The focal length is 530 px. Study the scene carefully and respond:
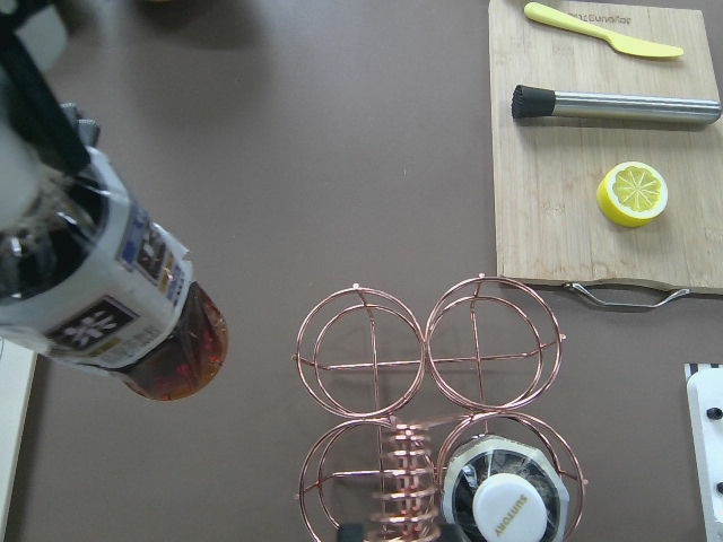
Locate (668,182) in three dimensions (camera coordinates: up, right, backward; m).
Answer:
(0.091, 0.305, -0.522)

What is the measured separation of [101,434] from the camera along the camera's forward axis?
1.458ft

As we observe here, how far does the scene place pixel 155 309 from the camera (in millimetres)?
198

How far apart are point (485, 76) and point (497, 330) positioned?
0.279m

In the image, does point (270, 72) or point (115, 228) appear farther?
point (270, 72)

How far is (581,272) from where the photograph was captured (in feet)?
1.598

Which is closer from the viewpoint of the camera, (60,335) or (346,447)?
(60,335)

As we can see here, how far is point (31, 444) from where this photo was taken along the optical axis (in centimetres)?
44.0

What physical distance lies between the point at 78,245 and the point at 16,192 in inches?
0.93

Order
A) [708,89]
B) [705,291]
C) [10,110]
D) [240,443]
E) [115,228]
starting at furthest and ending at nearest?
[708,89]
[705,291]
[240,443]
[115,228]
[10,110]

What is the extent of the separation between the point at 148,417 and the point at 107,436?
36 mm

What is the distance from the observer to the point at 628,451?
1.479 feet

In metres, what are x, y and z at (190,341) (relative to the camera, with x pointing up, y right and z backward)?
(-0.029, -0.073, -0.223)

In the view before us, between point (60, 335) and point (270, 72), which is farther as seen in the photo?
point (270, 72)

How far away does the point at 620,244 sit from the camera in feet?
1.634

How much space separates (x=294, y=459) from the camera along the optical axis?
44.3 cm

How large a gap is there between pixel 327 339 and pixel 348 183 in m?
0.158

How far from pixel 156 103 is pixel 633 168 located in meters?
0.481

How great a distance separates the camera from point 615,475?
0.444 meters

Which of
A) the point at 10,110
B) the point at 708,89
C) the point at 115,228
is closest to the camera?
the point at 10,110

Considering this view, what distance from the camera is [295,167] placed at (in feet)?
1.732

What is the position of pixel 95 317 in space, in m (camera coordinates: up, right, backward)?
(-0.015, -0.094, -0.184)

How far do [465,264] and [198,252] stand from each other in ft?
0.834
